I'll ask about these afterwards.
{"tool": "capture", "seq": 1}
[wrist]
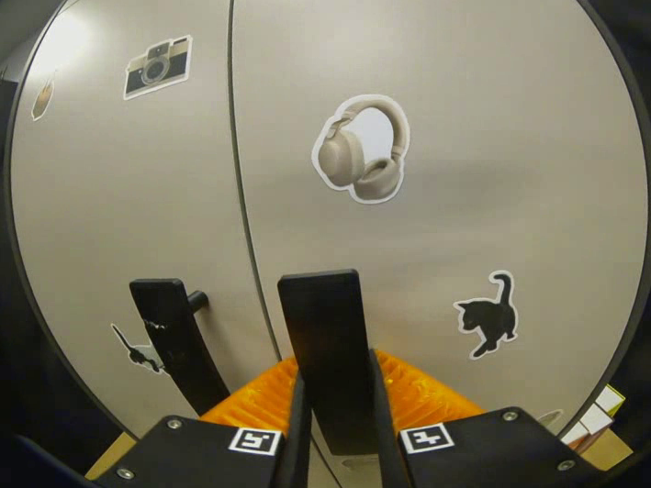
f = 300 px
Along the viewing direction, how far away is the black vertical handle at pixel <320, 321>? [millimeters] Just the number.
112
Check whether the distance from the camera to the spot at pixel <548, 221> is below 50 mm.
No
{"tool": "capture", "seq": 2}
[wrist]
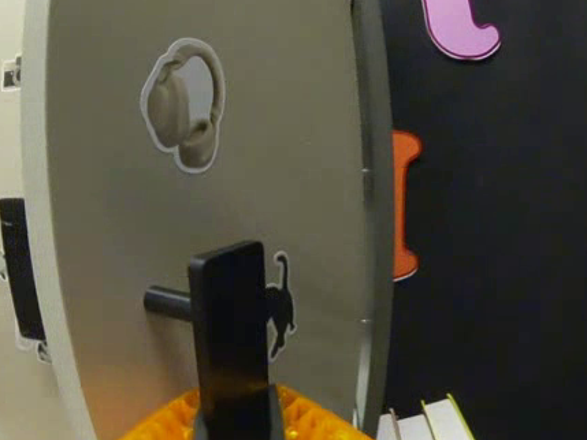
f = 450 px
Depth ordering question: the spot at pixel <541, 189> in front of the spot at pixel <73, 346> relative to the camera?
No
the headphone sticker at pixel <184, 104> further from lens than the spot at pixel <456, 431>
No
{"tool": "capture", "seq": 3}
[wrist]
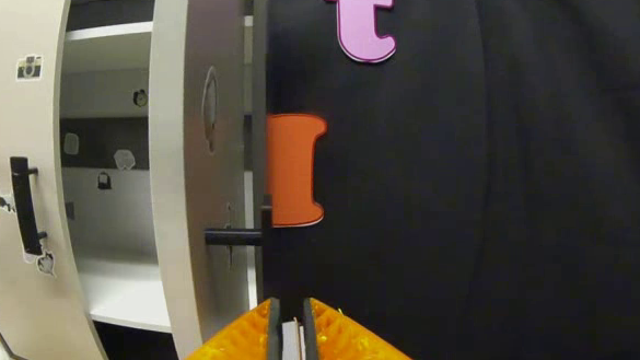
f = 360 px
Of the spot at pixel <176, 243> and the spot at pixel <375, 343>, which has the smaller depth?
spot at pixel <375, 343>
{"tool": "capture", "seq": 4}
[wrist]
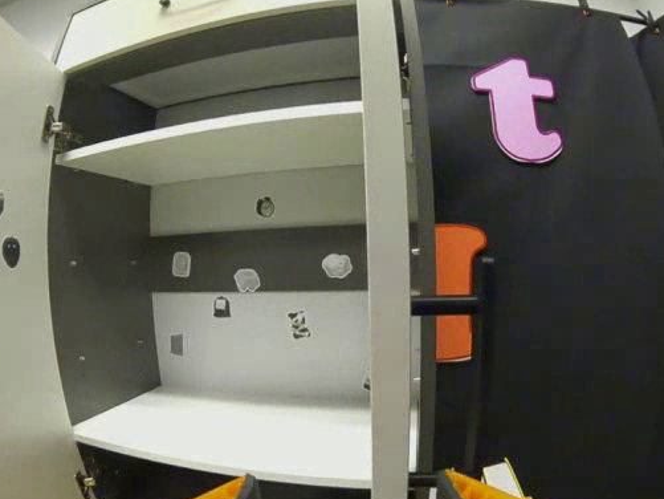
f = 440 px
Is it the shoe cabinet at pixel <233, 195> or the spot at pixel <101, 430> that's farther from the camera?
shoe cabinet at pixel <233, 195>
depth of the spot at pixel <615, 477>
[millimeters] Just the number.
668
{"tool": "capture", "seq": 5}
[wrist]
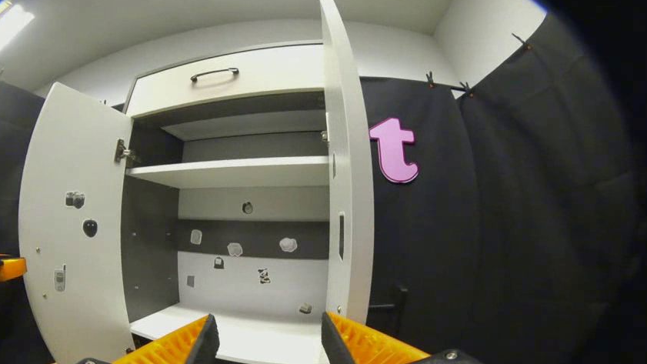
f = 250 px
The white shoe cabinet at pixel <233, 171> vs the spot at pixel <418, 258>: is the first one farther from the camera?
No
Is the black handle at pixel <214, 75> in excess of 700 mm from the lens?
No
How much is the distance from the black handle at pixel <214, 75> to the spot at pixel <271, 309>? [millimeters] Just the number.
720
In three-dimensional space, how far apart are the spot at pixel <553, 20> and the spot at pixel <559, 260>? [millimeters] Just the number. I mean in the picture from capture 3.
652
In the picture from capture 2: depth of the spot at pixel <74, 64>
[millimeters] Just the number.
117
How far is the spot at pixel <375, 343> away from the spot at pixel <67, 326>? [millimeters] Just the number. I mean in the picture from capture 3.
493
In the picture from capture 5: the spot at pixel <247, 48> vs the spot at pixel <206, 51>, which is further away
spot at pixel <206, 51>
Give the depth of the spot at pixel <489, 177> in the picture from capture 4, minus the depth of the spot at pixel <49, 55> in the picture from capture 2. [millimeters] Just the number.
712
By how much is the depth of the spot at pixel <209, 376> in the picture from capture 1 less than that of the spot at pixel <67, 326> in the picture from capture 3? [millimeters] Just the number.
250
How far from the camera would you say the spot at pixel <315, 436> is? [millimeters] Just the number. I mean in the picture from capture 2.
117
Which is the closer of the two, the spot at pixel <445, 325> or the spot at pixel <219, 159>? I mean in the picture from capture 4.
spot at pixel <219, 159>
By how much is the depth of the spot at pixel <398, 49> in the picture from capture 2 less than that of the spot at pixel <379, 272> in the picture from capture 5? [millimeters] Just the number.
105
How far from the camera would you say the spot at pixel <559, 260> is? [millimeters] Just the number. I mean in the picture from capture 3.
665
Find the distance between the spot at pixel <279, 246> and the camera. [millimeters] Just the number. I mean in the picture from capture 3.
854
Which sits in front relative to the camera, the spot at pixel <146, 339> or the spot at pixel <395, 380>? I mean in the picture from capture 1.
spot at pixel <395, 380>
